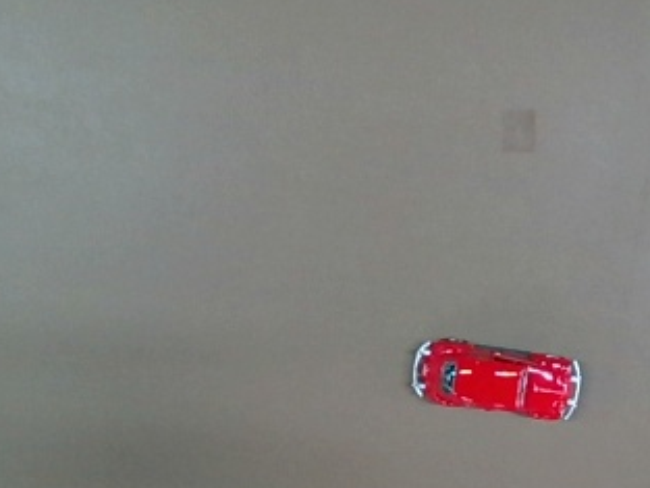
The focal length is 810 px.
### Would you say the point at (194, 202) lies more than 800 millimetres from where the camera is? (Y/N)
N

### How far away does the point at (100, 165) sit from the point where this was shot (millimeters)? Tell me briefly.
Looks like 596 millimetres.

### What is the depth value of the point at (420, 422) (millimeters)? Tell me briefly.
Roughly 569 millimetres.

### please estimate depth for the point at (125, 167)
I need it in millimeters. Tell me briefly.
Depth: 593 millimetres.

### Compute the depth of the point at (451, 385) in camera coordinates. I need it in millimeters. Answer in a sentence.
It's 541 millimetres away.

